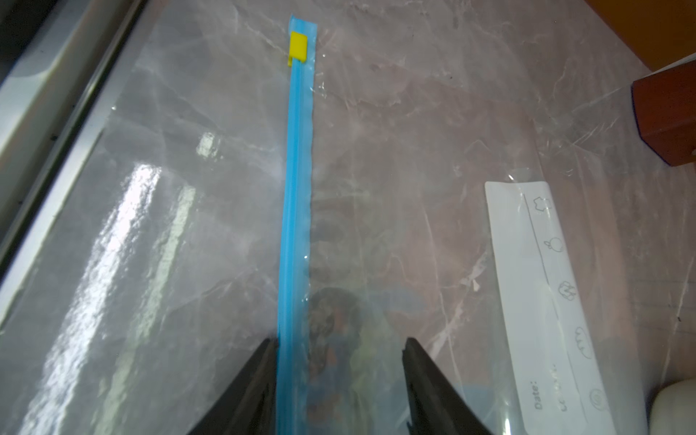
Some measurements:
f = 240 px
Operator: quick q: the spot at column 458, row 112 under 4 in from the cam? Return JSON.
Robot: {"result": false}
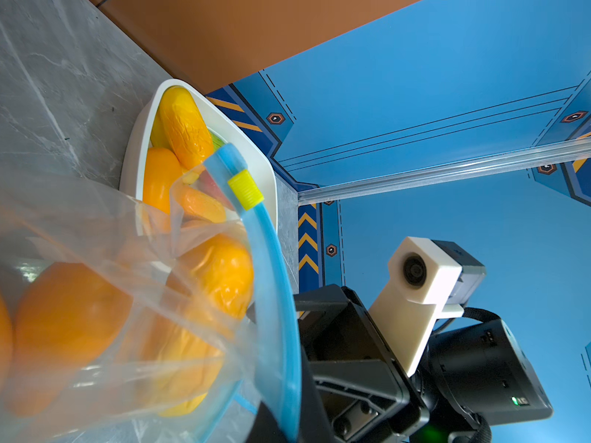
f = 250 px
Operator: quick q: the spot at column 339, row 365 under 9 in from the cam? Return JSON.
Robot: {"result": true}
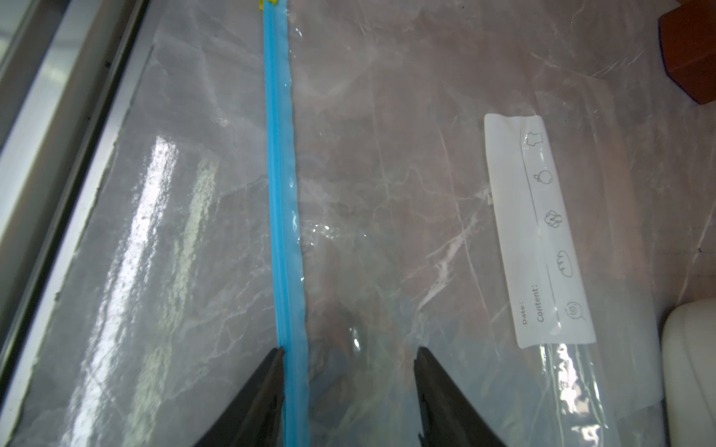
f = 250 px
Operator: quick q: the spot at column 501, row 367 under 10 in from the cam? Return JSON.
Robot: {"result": true}
